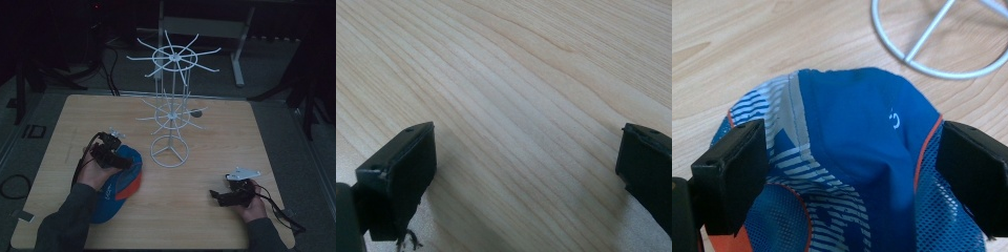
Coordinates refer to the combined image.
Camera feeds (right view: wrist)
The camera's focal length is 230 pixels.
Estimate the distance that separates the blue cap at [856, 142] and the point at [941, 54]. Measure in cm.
16.8 centimetres

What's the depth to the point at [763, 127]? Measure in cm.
9.5 centimetres

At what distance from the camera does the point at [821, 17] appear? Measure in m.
0.212 metres

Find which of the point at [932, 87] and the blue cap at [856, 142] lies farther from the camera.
The point at [932, 87]

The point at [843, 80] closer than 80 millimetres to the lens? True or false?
False

